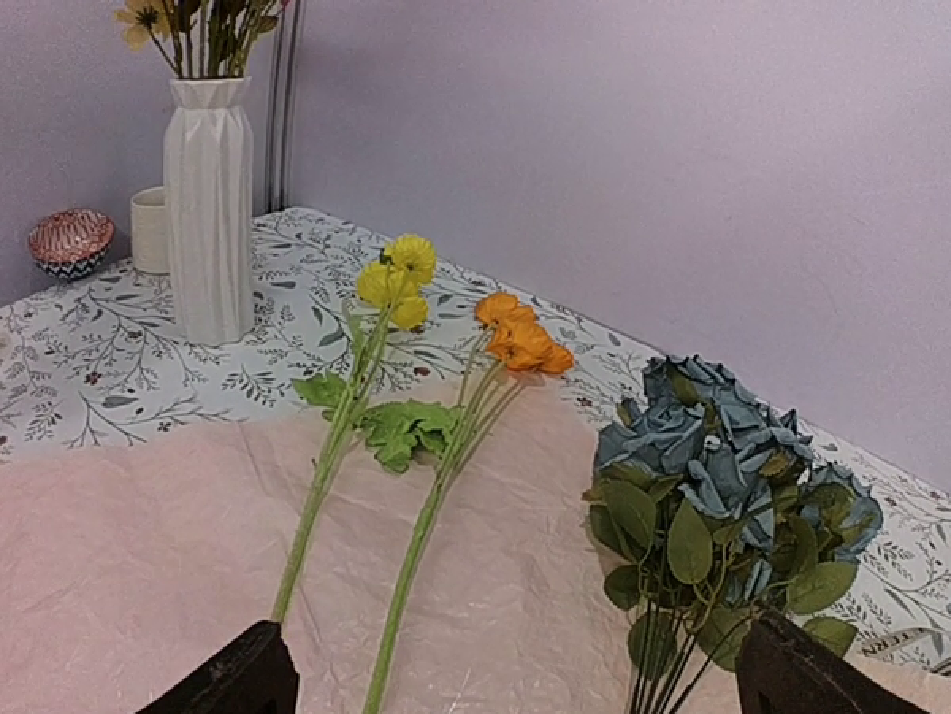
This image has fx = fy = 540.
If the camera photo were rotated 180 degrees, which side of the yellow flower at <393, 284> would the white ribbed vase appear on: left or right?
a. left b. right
b. right
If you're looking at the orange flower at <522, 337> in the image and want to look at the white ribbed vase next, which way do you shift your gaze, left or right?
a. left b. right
a. left
